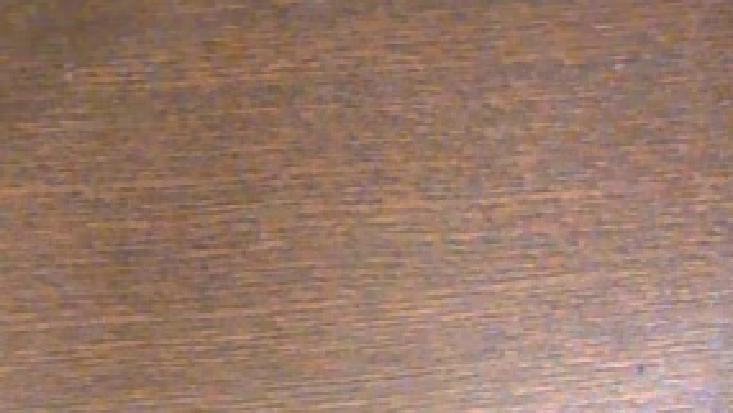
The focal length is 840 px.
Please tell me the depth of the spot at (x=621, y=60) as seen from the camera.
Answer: Its depth is about 19.4 cm.
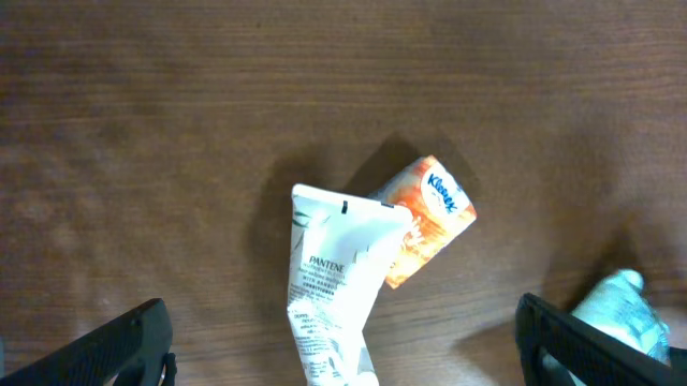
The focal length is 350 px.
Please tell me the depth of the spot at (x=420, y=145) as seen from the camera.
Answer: Its depth is about 24.9 cm.
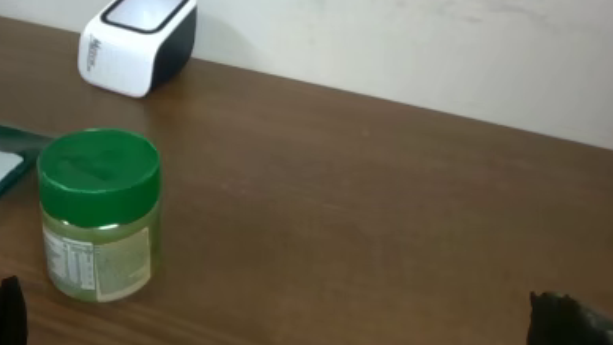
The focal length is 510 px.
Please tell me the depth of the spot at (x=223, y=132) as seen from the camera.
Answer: Its depth is about 49.2 cm.
